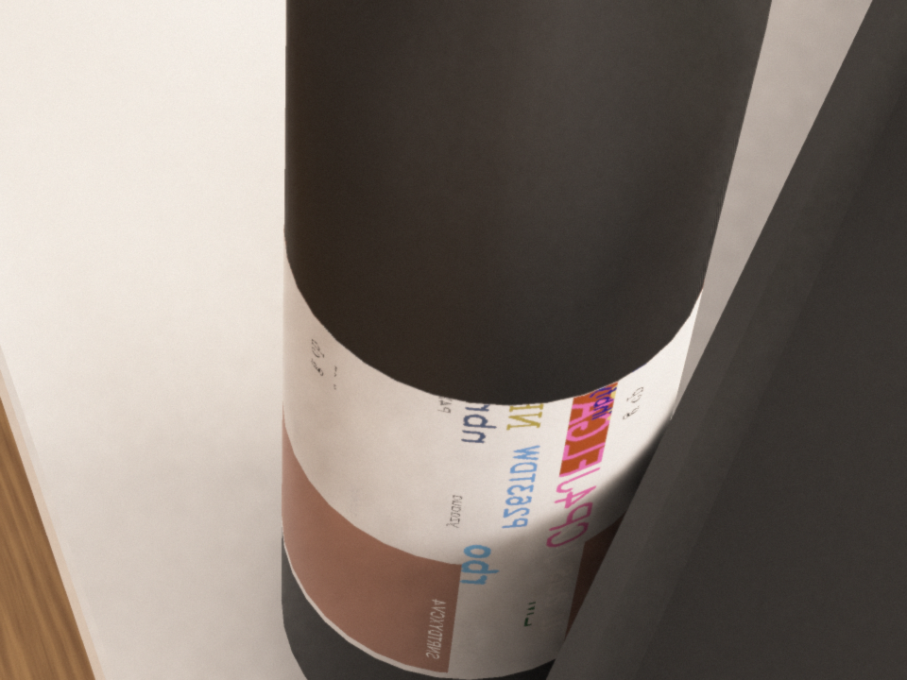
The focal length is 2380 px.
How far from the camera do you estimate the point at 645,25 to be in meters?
0.399

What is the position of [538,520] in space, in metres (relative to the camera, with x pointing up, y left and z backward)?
(-0.038, -0.018, -0.505)

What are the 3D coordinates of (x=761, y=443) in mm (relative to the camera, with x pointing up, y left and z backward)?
(-28, -84, -649)

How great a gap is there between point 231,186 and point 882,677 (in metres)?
0.234

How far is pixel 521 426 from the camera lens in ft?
1.552

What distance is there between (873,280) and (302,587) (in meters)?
0.209

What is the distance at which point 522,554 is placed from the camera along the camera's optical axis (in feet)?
1.689

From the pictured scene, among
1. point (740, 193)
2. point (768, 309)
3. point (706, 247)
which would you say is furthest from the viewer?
point (740, 193)

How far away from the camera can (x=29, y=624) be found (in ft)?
5.353

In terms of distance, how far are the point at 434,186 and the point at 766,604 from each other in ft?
0.786

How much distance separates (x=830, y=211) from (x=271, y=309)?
15.8cm

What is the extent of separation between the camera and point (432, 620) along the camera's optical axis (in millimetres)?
538

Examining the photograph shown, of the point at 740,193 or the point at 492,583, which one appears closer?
the point at 492,583

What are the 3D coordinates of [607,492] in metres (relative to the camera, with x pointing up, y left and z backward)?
(-0.033, -0.033, -0.510)

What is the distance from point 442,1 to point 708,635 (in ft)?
0.864

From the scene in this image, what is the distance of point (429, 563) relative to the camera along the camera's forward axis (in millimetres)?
518

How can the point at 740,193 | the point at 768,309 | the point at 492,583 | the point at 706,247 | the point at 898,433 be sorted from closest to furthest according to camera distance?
the point at 706,247
the point at 492,583
the point at 768,309
the point at 898,433
the point at 740,193

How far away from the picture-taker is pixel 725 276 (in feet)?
2.249

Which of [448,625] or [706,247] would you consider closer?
[706,247]

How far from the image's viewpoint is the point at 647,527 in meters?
0.493

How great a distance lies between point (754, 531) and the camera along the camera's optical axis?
2.074 ft

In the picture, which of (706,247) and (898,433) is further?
(898,433)

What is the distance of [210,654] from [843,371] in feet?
0.638
